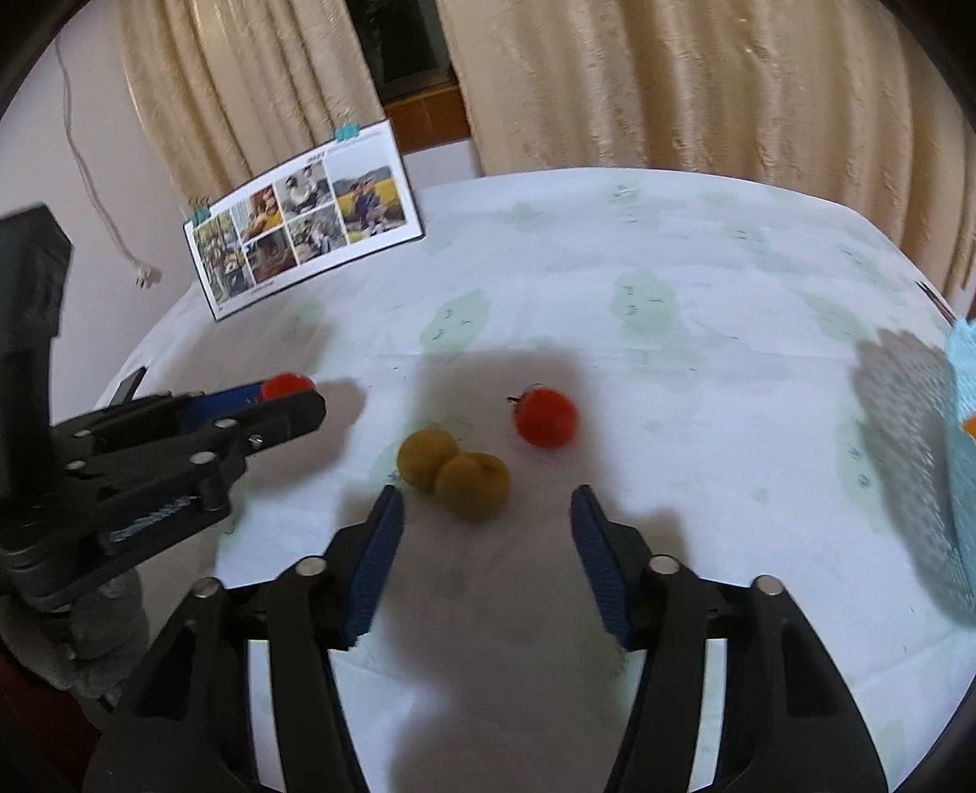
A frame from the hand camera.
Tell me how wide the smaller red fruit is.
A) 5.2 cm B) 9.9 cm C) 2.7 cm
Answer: C) 2.7 cm
